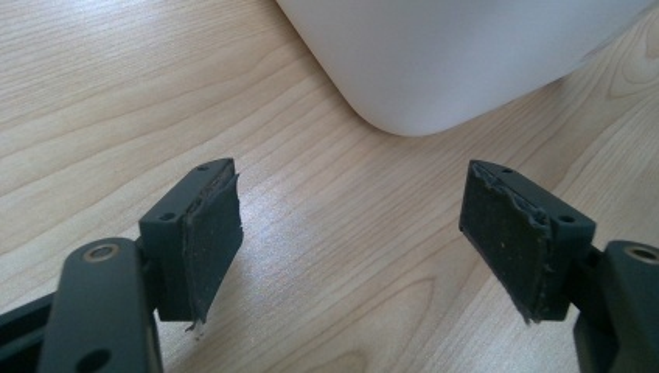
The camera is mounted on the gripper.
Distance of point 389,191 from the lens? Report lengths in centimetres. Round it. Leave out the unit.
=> 14
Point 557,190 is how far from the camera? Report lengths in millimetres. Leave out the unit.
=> 165
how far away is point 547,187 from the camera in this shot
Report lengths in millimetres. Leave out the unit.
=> 165
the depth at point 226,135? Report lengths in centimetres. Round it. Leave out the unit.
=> 14
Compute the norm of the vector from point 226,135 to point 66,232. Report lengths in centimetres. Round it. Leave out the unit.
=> 6
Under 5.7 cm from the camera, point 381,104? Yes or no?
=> No
